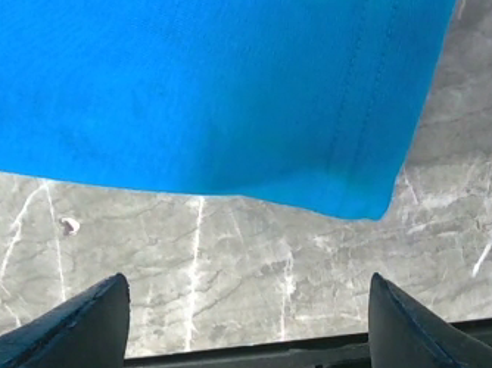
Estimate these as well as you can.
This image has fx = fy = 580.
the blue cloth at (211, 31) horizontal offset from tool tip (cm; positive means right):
-1.0
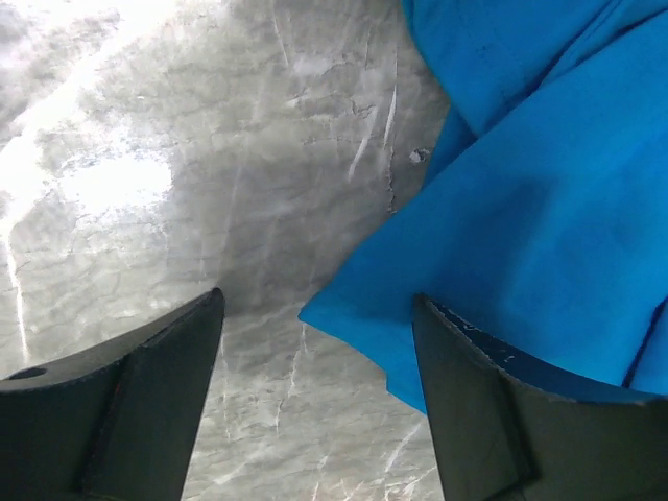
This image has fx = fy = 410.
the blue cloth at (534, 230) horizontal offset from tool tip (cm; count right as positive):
6.3
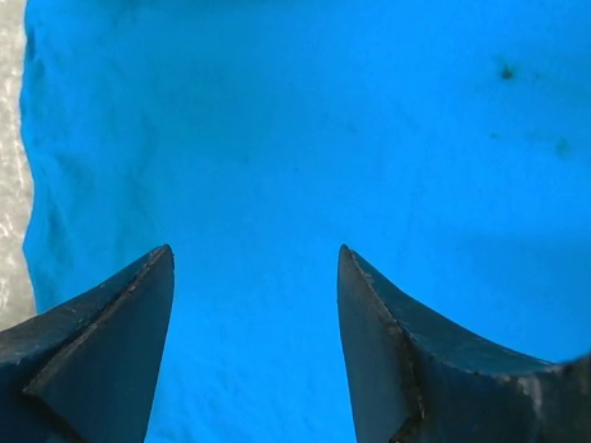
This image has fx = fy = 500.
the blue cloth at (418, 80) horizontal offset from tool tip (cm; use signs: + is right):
8.5
